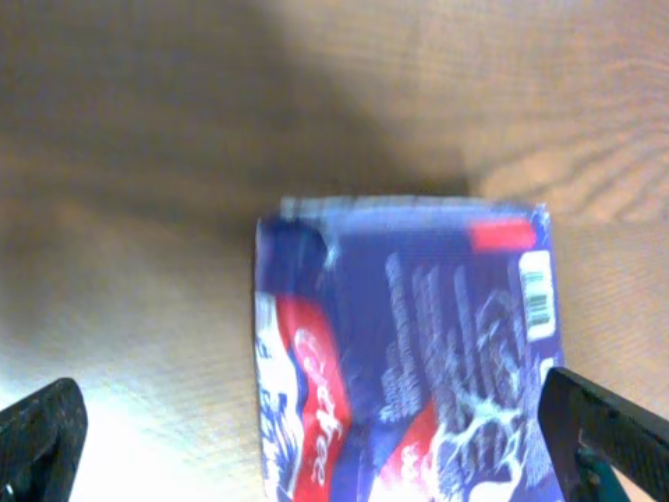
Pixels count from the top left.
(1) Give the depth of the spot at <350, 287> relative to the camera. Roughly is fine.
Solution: 14 centimeters.
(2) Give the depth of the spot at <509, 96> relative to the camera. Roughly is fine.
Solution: 27 centimeters.
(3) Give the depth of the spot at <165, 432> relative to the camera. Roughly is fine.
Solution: 16 centimeters.
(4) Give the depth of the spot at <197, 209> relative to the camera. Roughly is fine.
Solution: 17 centimeters.
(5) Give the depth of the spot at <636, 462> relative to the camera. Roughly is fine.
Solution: 7 centimeters.
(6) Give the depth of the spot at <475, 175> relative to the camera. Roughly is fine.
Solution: 25 centimeters.
